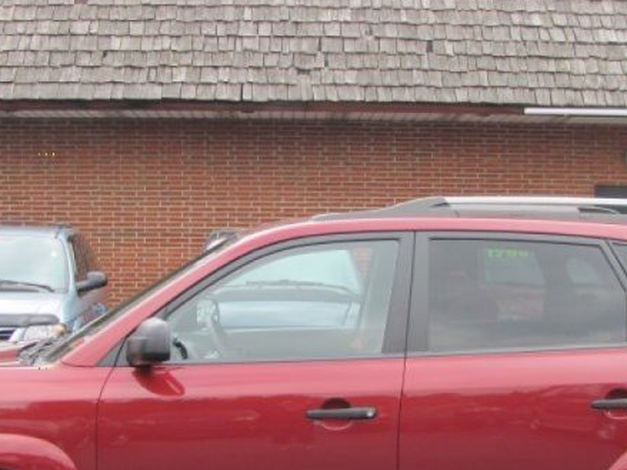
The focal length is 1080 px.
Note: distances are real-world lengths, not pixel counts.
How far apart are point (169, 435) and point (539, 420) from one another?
54.5 inches

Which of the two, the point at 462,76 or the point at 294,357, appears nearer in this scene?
the point at 294,357

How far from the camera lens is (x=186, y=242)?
13595mm

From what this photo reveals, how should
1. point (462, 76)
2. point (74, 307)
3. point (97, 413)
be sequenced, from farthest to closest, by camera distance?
point (462, 76) → point (74, 307) → point (97, 413)

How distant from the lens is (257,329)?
14.1 feet

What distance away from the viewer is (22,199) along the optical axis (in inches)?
534

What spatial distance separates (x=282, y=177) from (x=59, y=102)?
2.85 m

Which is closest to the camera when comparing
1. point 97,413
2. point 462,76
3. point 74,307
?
point 97,413

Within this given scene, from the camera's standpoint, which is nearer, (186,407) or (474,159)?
(186,407)

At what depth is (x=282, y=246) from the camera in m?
4.31

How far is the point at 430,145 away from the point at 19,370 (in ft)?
32.9

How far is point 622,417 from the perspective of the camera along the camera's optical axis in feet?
13.3

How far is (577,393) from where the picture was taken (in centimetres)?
405

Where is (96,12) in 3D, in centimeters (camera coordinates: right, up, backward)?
(-265, 272, -1345)

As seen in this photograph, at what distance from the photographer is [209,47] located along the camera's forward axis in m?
13.0

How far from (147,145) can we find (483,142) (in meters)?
4.21

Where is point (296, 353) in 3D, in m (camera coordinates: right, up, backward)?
(-0.07, -0.46, -4.18)

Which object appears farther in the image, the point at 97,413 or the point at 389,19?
the point at 389,19

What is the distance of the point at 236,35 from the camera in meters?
13.2

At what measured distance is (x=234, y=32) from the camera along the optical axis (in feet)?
43.4

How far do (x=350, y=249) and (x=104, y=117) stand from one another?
947cm

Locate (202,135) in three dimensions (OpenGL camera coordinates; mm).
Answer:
(-1383, 1237, -13574)

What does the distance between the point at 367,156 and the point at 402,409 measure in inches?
385
